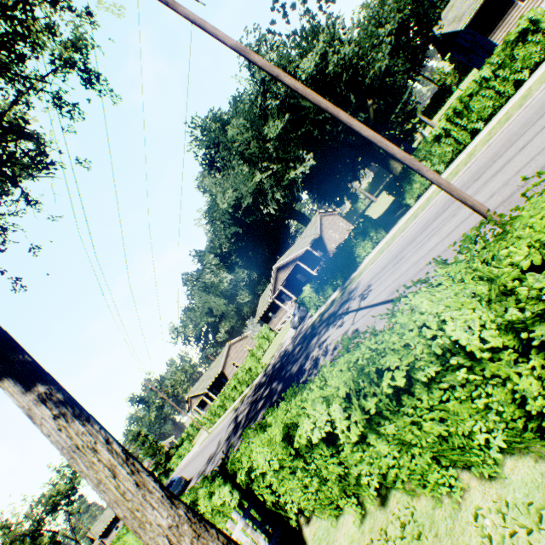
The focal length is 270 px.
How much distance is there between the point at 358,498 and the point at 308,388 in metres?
2.22

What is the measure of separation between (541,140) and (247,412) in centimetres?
2337

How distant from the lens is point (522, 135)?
9438 mm

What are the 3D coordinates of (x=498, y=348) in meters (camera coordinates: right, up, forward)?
(2.34, -0.79, 2.82)

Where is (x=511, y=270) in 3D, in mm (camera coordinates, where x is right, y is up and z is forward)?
(1953, 17, 2229)

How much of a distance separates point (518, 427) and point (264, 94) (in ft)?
58.5

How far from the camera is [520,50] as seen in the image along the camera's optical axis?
12859 millimetres

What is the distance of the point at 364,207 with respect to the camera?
73.2 m

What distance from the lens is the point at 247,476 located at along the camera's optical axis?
19.2ft

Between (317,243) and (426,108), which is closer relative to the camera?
(317,243)

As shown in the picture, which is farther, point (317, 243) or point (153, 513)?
point (317, 243)

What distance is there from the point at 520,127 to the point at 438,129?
6110mm

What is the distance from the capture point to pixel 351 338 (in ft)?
14.5

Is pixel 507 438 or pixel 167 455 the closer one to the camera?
pixel 507 438

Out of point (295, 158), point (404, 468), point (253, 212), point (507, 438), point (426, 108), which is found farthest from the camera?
point (426, 108)

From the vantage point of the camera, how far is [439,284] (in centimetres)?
346

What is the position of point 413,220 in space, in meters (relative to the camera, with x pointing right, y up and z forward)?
(7.63, 2.79, 14.76)

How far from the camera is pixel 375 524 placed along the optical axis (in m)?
4.38

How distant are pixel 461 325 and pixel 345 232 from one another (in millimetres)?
40964

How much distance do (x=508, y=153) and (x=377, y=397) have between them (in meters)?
10.8

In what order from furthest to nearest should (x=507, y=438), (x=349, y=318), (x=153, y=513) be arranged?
(x=349, y=318) > (x=153, y=513) > (x=507, y=438)

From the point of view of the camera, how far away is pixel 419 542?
358 centimetres

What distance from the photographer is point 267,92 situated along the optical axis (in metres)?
16.2
